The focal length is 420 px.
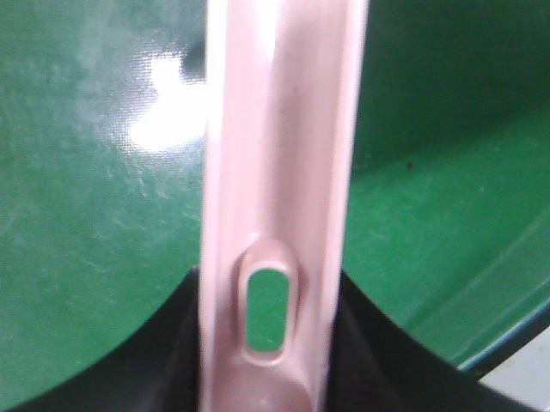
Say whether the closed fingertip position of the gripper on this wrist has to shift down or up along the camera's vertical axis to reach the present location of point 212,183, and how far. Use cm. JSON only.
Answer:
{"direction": "up", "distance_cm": 3.1}

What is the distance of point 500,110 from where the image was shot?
15.8cm

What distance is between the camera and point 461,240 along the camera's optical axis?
18.5 centimetres

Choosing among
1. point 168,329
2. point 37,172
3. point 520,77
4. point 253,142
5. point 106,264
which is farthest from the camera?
point 106,264

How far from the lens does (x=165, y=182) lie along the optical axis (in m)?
0.183

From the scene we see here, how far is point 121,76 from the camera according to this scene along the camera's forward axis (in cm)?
16.3

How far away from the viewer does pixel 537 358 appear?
195mm

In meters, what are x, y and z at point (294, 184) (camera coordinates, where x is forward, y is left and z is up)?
(0.116, -0.008, 0.000)

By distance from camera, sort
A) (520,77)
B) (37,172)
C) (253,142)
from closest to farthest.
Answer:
(253,142) < (520,77) < (37,172)

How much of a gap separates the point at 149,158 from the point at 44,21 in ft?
0.204

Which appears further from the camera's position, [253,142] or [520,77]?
[520,77]

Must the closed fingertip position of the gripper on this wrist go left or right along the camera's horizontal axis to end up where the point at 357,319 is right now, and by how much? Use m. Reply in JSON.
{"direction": "right", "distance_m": 0.019}

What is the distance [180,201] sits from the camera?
7.34 inches

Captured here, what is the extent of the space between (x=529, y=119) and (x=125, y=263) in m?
0.183

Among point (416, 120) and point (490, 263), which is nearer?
point (416, 120)

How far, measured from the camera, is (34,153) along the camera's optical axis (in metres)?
0.180

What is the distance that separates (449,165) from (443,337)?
0.096 metres

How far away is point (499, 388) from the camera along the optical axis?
0.208 metres

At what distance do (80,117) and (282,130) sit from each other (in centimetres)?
9.5

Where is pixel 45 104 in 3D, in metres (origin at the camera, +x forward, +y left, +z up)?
(0.170, 0.087, 0.033)

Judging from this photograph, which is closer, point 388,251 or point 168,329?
point 168,329

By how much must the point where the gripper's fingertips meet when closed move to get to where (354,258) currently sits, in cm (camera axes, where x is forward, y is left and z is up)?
(7.5, -4.1, -0.3)

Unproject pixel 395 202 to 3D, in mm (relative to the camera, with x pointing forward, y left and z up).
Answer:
(180, -56, -7)

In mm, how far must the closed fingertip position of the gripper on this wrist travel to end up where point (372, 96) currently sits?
85

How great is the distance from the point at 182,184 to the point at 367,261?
0.091 metres

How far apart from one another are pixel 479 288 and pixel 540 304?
26mm

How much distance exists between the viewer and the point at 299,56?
4.54 inches
